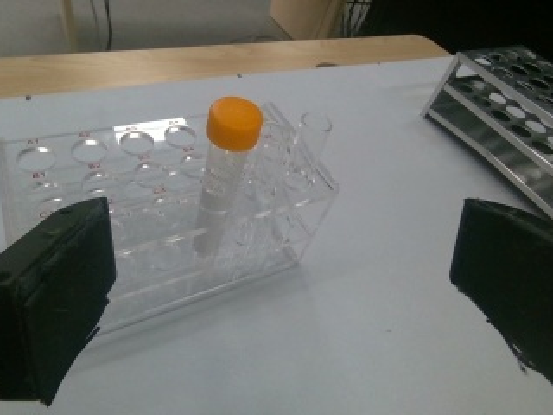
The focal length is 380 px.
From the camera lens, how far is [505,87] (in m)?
0.345

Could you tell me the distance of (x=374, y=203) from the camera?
31.1 centimetres

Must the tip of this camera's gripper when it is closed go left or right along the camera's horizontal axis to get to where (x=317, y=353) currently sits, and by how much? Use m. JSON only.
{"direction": "right", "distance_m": 0.023}

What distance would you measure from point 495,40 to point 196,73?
101.2 cm

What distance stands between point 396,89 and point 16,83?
1.322 ft

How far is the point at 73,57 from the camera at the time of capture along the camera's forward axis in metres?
0.379

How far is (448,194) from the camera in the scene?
0.342 m

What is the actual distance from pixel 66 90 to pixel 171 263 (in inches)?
10.04

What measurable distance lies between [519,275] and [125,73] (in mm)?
399

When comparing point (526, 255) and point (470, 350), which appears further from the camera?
point (470, 350)

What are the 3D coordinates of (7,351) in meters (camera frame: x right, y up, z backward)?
(-0.043, -0.023, -0.057)

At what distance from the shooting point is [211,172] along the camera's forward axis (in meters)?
0.156

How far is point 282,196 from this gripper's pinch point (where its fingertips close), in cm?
8.1

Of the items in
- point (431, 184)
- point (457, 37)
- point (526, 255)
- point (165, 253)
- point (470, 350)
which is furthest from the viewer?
point (457, 37)

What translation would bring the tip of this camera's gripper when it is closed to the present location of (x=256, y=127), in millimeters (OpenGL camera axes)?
(-8, 32, -29)

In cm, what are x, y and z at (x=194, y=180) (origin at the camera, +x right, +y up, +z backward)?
(-4.1, 1.3, -18.3)

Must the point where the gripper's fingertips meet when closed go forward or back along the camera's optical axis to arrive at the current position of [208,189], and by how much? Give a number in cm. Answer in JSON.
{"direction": "forward", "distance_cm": 5.2}

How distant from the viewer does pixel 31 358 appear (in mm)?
58

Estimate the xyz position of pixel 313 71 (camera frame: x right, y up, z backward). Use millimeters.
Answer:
(41, 155, -432)

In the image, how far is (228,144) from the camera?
0.461 feet

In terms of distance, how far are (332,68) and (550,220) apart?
26.6 centimetres

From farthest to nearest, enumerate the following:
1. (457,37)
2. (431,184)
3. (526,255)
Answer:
1. (457,37)
2. (431,184)
3. (526,255)

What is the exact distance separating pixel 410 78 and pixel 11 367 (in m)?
0.503

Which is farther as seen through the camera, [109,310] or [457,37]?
[457,37]

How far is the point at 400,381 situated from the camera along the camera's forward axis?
21.7cm

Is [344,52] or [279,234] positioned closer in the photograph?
[279,234]

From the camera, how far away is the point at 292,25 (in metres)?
2.083
